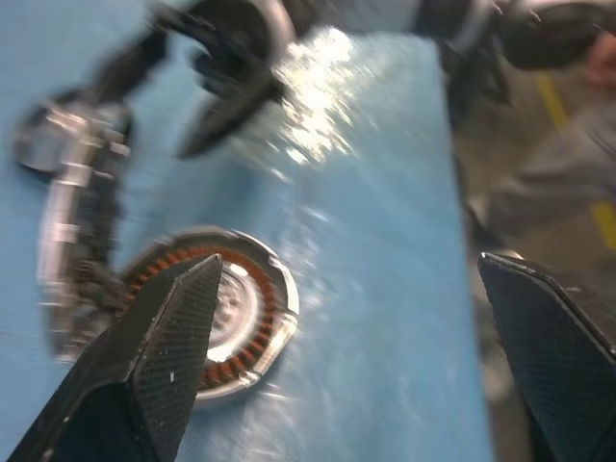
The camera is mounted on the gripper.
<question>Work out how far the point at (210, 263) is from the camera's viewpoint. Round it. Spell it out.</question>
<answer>nine centimetres</answer>
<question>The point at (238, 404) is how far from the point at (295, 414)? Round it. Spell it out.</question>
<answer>three centimetres</answer>
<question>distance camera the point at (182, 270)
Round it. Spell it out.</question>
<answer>eight centimetres</answer>
